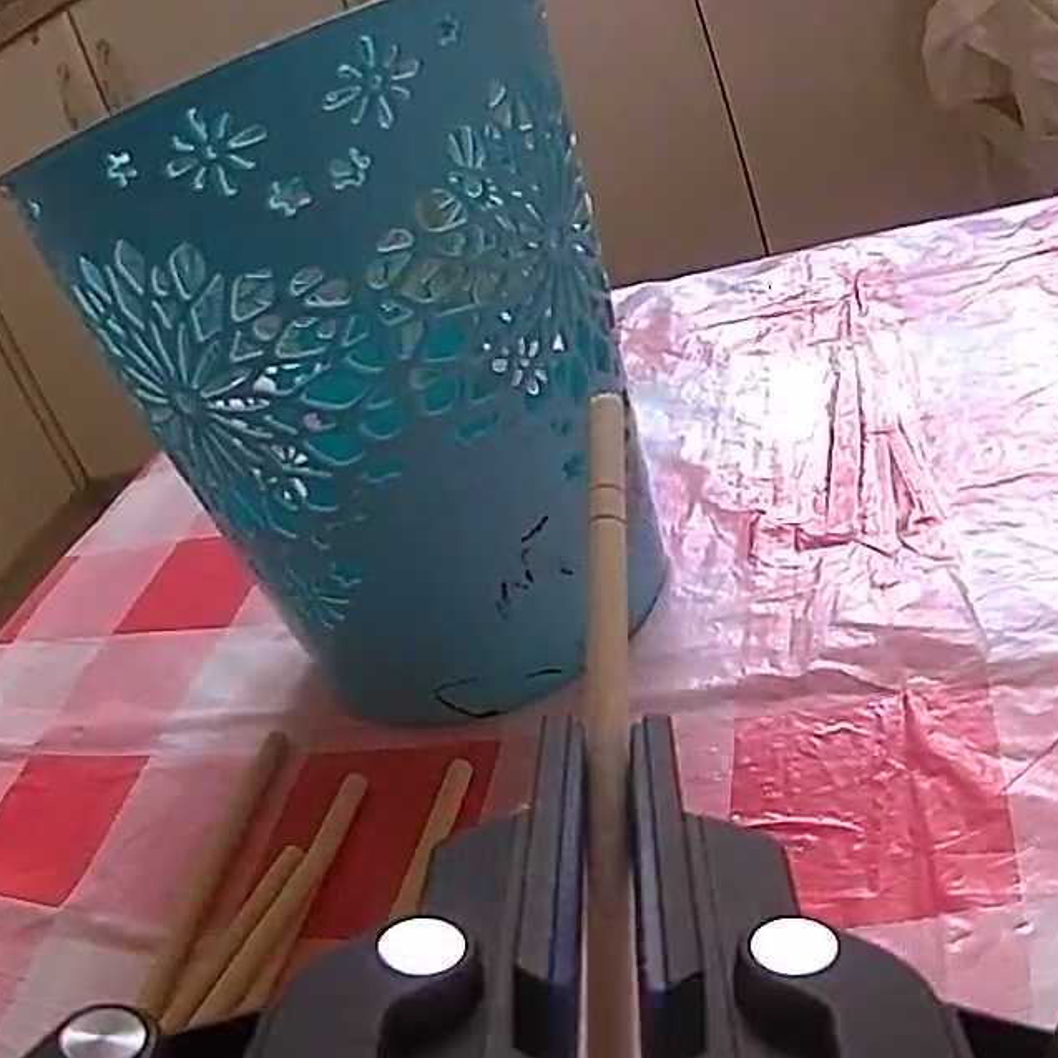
- object width the bucket: 10.4 centimeters.
- the bucket depth from viewpoint: 17.5 centimeters.
